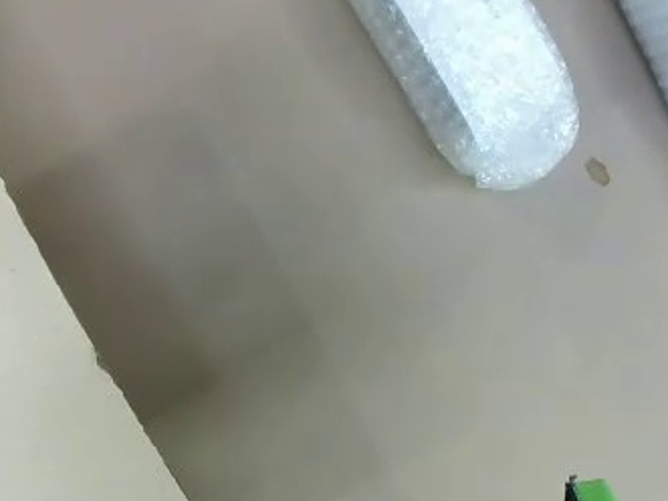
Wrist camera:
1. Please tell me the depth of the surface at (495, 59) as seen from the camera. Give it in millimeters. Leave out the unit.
286
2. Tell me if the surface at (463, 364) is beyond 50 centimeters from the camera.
No.
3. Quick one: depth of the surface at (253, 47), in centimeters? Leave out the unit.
35.8
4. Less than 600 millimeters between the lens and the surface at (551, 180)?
Yes.
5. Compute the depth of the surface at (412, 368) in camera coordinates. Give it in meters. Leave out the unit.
0.380
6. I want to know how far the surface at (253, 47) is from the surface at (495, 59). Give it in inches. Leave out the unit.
5.1
